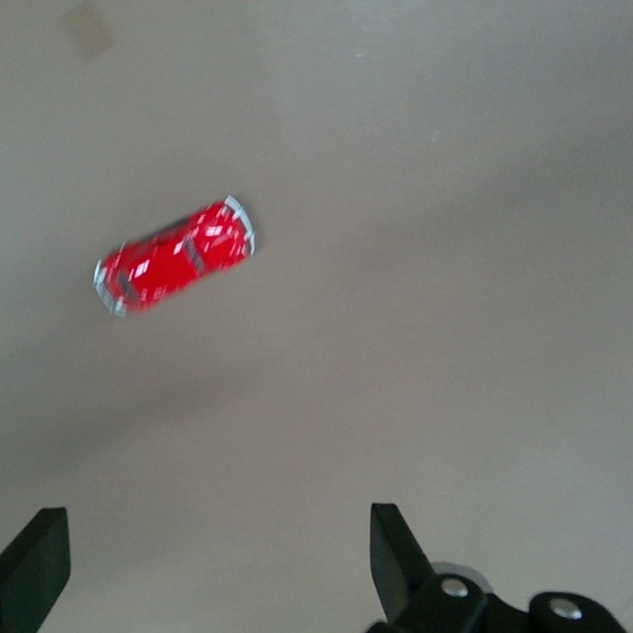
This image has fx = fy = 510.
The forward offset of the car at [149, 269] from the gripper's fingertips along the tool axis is 20 cm.
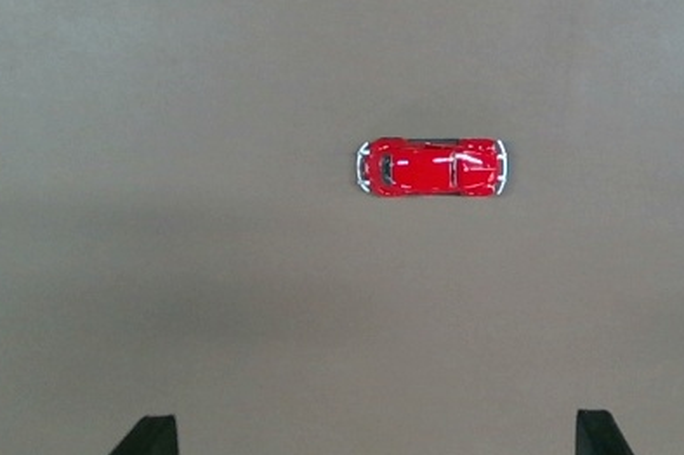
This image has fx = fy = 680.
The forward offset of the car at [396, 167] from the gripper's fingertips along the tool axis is 35 cm.
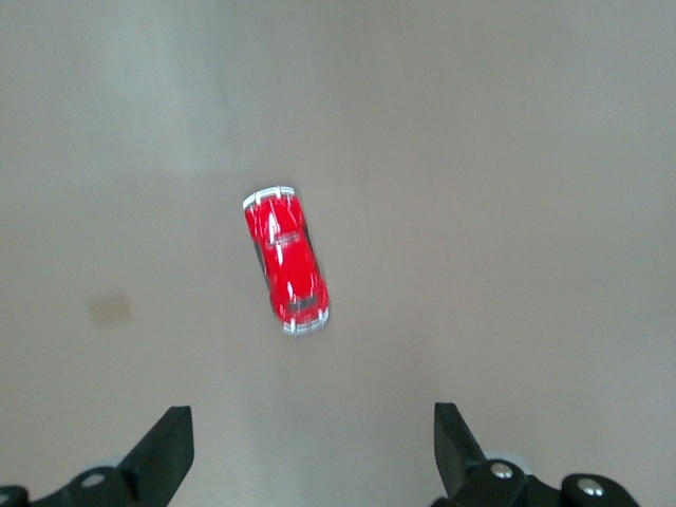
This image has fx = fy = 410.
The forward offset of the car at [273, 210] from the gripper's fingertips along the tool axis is 16 cm.
